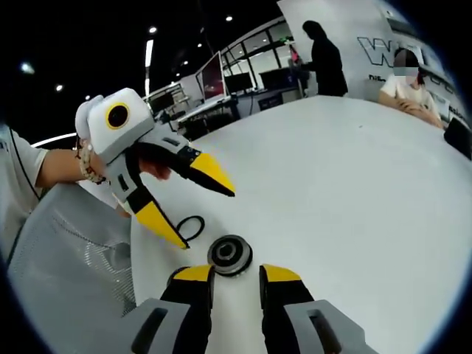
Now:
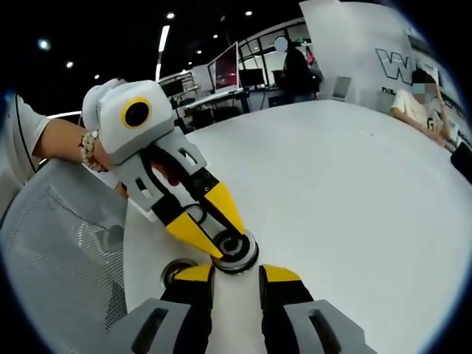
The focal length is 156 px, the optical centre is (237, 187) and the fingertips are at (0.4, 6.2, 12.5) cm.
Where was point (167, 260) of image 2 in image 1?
[171, 269]
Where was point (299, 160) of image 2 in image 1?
[290, 161]
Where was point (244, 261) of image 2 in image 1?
[239, 264]
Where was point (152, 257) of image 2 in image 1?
[158, 268]
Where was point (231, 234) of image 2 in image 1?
[226, 240]
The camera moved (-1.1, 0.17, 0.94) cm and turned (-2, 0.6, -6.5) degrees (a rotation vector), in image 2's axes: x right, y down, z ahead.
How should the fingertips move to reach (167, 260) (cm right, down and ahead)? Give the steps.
In image 1: (171, 269)
Lens distortion: too large to triangulate
Depth ≈ 13.9 cm
Right of the camera ≈ -7.4 cm
Down from the camera ≈ 7.7 cm
Offset = (right, down, depth) - fingertips = (-7.4, 7.7, 13.9) - (0.4, 6.2, 12.5) = (-7.8, 1.5, 1.4) cm
Would closing now pinch that exact spot? no
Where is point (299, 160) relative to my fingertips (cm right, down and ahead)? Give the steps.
In image 1: (290, 161)
Lens distortion: small
Without the rotation = (290, 161) rotated by (2, -0.6, 6.5) degrees = (291, 162)
Parallax in x = 291 - 299 = -8 px, too small to triangulate
Depth ≈ 23.5 cm
Right of the camera ≈ 10.0 cm
Down from the camera ≈ -4.4 cm
Offset = (right, down, depth) - fingertips = (10.0, -4.4, 23.5) - (0.4, 6.2, 12.5) = (9.6, -10.6, 11.0) cm
Would closing now pinch that exact spot? no
